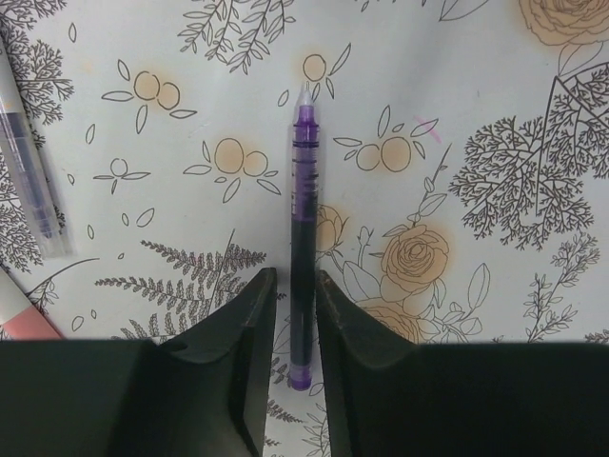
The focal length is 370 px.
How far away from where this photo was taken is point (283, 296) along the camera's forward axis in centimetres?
15.5

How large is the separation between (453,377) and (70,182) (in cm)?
15.0

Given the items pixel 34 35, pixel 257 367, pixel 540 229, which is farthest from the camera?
pixel 540 229

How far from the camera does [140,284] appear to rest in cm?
15.4

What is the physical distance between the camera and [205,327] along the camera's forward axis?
0.287 ft

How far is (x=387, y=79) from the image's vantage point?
0.420 ft

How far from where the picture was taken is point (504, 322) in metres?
0.16

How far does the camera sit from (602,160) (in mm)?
136

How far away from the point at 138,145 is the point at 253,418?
10.4 cm

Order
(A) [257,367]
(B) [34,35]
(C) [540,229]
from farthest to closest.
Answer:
(C) [540,229] > (B) [34,35] > (A) [257,367]

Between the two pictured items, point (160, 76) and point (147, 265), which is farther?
point (147, 265)

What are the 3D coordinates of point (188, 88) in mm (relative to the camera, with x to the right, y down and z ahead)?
(-38, -50, 129)

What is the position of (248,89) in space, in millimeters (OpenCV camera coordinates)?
(-17, -49, 129)

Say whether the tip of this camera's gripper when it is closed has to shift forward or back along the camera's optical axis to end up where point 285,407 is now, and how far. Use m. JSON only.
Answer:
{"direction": "forward", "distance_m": 0.024}

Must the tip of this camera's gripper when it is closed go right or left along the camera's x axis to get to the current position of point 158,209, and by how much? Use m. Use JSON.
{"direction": "left", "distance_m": 0.052}

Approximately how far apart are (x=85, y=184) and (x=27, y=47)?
4.8cm

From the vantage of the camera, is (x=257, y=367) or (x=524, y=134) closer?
(x=257, y=367)

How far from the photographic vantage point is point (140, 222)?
145mm

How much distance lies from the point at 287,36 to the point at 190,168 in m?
0.06

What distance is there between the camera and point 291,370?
0.16 meters

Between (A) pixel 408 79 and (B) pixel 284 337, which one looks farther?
(B) pixel 284 337

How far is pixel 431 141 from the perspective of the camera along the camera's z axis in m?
0.14

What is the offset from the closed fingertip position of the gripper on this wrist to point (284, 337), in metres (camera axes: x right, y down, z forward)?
(-0.004, 0.028, 0.012)

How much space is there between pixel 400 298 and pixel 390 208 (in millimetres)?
39

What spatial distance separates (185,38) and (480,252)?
0.442ft

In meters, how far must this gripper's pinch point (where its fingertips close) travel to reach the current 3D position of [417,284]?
0.05

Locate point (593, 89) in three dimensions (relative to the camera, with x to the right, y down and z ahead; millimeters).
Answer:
(103, -49, 129)
